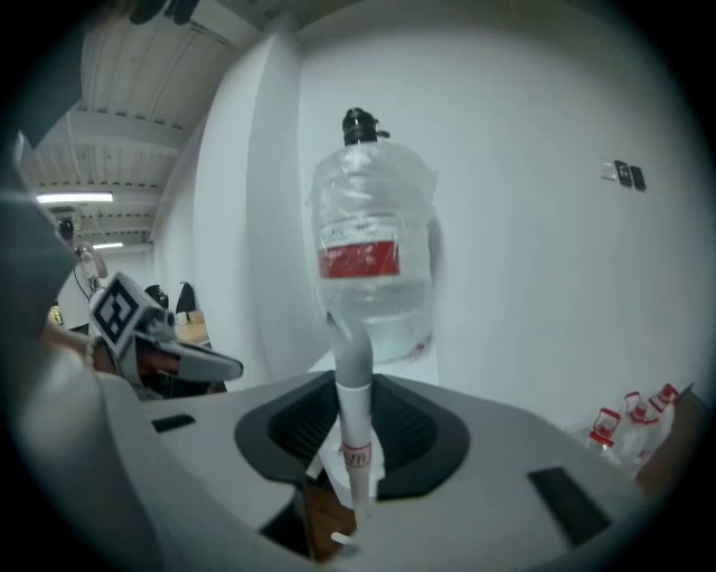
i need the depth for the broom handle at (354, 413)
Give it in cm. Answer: About 9.5 cm
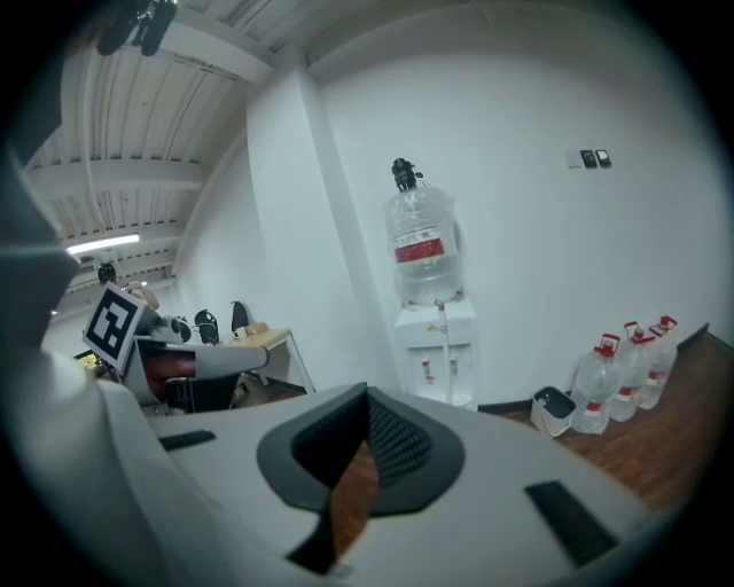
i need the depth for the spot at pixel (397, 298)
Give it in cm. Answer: About 92.5 cm
